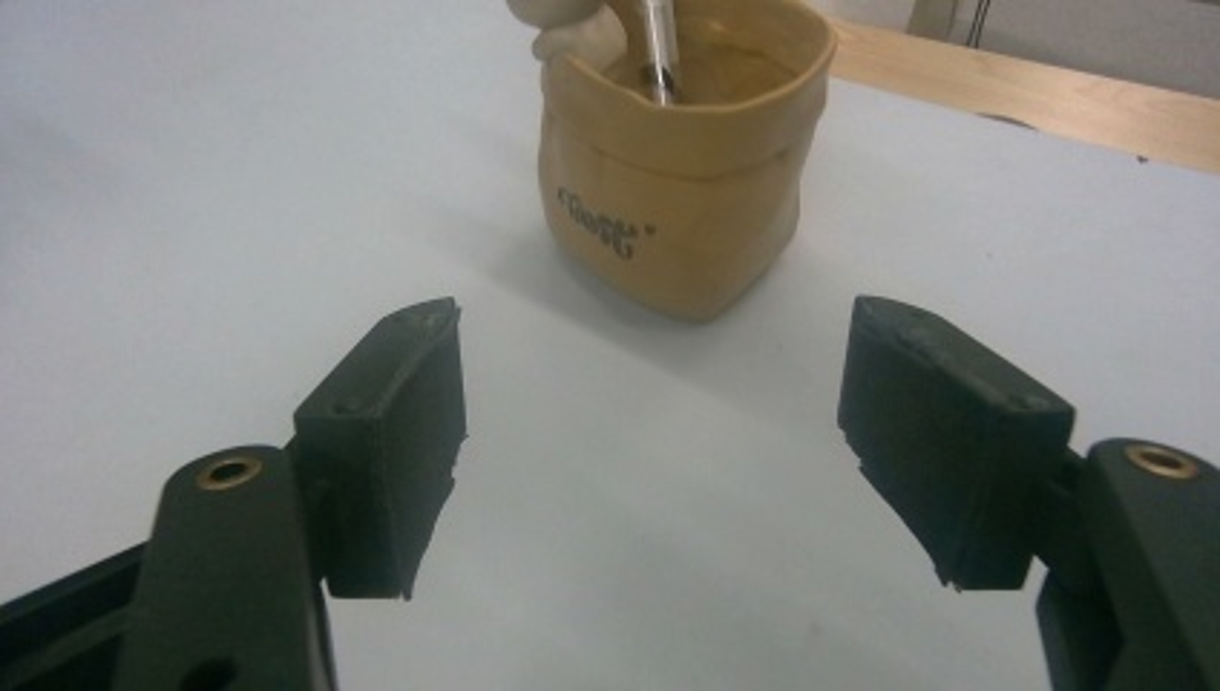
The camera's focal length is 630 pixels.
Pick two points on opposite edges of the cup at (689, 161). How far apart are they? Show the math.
Actual span ≈ 7.9 cm
Edge pixels: (539, 161), (804, 161)
Span in the image = 804 − 539 = 265 px
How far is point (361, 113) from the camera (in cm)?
29.0
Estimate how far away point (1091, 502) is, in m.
0.065
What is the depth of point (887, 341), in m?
0.090
